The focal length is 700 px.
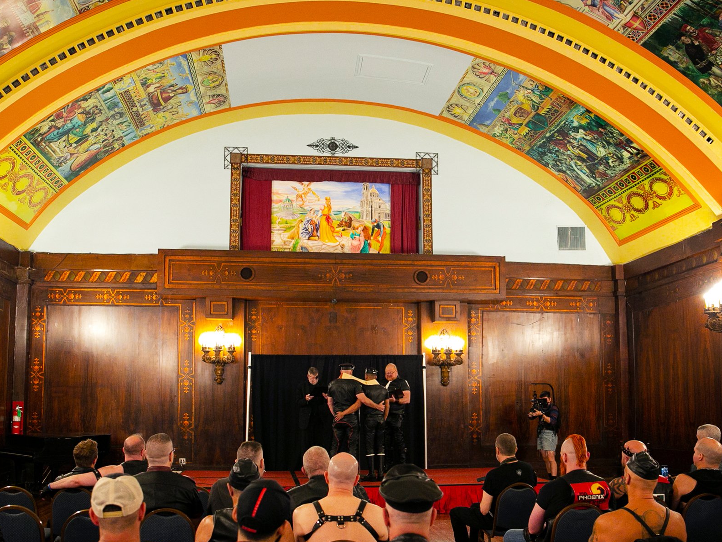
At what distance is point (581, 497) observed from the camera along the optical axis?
468cm

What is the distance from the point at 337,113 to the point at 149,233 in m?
3.78

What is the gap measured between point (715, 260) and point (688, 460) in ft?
9.62

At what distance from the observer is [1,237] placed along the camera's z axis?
10433 mm

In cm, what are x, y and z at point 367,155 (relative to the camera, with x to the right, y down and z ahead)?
(12, -200, 1215)

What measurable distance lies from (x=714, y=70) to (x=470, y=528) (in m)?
6.00

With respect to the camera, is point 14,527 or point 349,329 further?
point 349,329

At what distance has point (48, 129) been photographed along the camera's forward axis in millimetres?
9766

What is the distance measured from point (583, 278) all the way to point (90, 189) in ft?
28.2

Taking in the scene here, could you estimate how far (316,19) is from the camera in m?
8.98

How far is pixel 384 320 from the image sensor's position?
11.7 m

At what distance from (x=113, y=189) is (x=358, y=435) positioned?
5.83 meters

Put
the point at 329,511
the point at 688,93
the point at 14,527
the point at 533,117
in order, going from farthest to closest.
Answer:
the point at 533,117, the point at 688,93, the point at 14,527, the point at 329,511

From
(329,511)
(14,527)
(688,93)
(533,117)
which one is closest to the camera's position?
(329,511)

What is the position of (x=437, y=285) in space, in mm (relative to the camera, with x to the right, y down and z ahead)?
(1268, 242, 11480)

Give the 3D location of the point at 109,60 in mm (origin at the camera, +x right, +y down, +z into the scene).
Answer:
(-3160, -2646, 8828)

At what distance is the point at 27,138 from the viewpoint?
961 centimetres

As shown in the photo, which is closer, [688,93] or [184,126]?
[688,93]

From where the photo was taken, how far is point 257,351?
11.4m

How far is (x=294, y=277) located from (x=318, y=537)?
7.97 meters

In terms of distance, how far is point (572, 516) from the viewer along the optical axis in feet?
14.2

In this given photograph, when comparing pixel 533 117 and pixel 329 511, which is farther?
pixel 533 117

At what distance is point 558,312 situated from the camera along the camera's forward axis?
12183 mm
